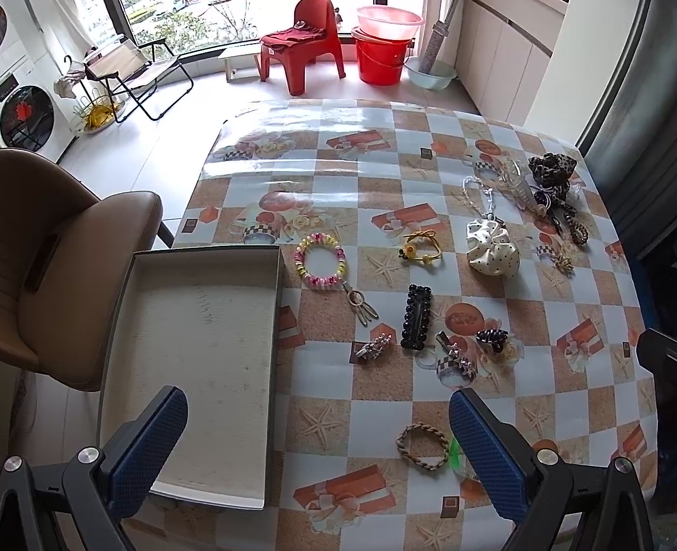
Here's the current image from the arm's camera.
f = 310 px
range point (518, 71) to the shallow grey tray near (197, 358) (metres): 1.433
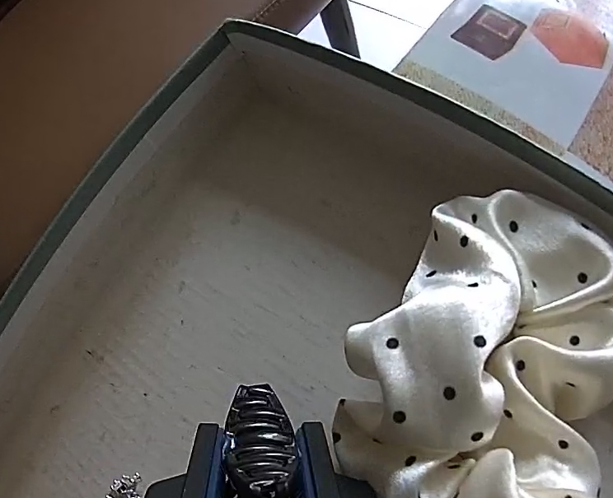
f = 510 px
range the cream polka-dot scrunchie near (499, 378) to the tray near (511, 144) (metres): 0.057
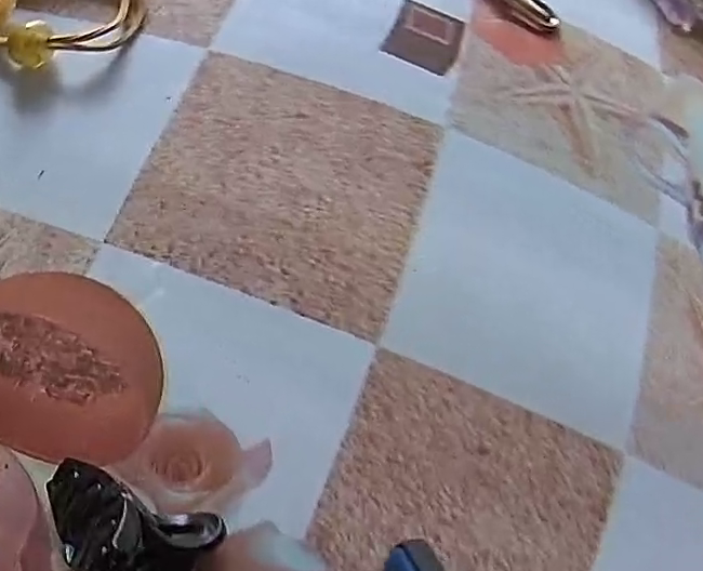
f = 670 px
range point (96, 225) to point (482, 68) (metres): 0.115
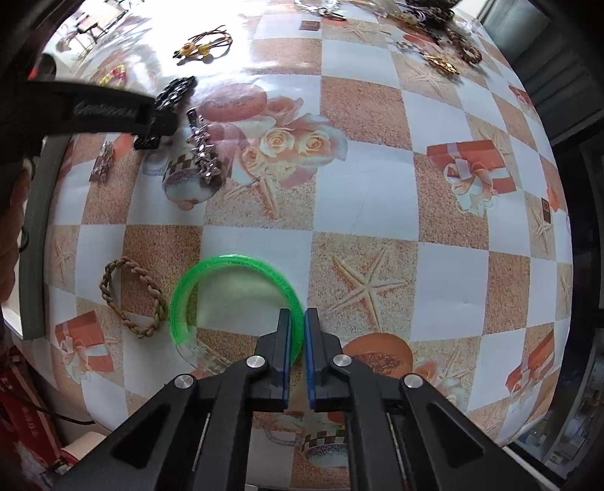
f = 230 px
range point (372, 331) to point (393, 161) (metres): 0.108
